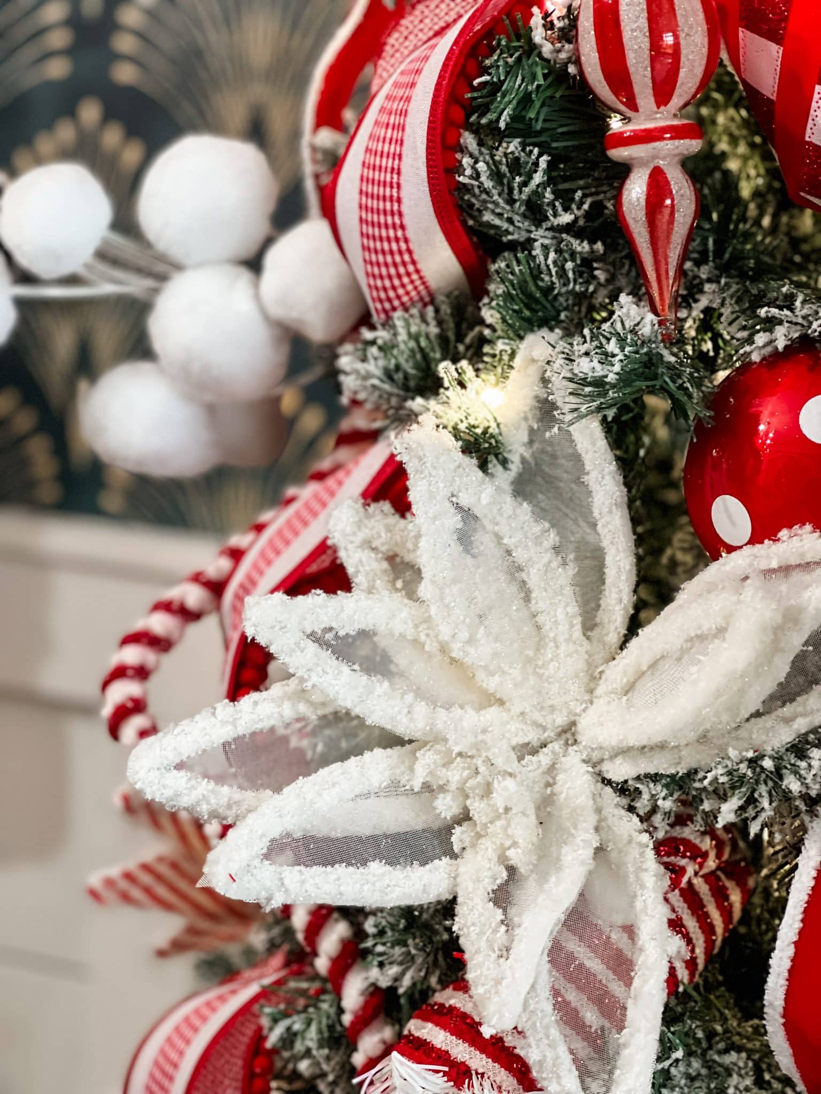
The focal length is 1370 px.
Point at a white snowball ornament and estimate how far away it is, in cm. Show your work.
Location: (218, 336)
Endpoints: (172, 278), (264, 395)
Size in the image = sqrt((264 - 172)^2 + (395 - 278)^2) = 149 px
Physical size: about 7.9 cm
Distance from the camera = focal length * physical size / size in the image = 1370 * 7.9 / 149 = 72.6 cm
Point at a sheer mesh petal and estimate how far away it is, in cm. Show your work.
Location: (575, 503)
Endpoints: (526, 343), (618, 648)
Size in the image = sqrt((618 - 526)^2 + (648 - 343)^2) = 319 px
Physical size: about 13.4 cm
Distance from the camera = focal length * physical size / size in the image = 1370 * 13.4 / 319 = 57.5 cm
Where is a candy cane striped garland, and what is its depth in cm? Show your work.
Location: (202, 605)
Endpoints: (107, 723), (367, 412)
Size in the image = sqrt((367 - 107)^2 + (723 - 412)^2) = 405 px
Physical size: about 22.5 cm
Distance from the camera = focal length * physical size / size in the image = 1370 * 22.5 / 405 = 76.1 cm
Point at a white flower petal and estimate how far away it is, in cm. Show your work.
Location: (340, 839)
Endpoints: (207, 863), (446, 822)
Size in the image = sqrt((446 - 207)^2 + (863 - 822)^2) = 242 px
Physical size: about 9.7 cm
Distance from the camera = focal length * physical size / size in the image = 1370 * 9.7 / 242 = 54.9 cm
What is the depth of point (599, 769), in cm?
55.7
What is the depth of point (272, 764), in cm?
60.7
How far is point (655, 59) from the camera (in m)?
0.525
